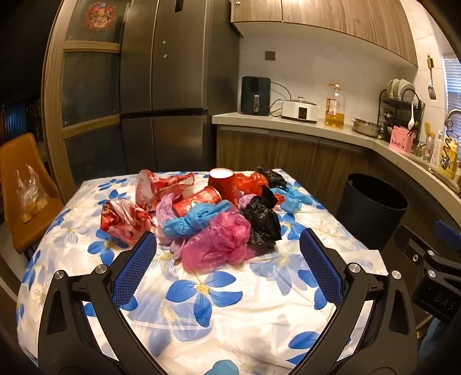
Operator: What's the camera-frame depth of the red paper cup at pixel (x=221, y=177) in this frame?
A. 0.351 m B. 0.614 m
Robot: A. 0.351 m
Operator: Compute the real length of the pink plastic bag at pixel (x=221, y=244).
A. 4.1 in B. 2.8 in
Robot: A. 4.1 in
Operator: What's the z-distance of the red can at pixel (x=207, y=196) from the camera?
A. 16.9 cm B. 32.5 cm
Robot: B. 32.5 cm
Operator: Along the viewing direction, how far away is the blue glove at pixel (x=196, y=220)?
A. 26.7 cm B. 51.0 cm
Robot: A. 26.7 cm
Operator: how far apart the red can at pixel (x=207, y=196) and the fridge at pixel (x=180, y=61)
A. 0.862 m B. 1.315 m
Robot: A. 0.862 m
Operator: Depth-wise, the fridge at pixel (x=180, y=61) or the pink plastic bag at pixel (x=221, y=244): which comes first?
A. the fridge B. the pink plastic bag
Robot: B. the pink plastic bag
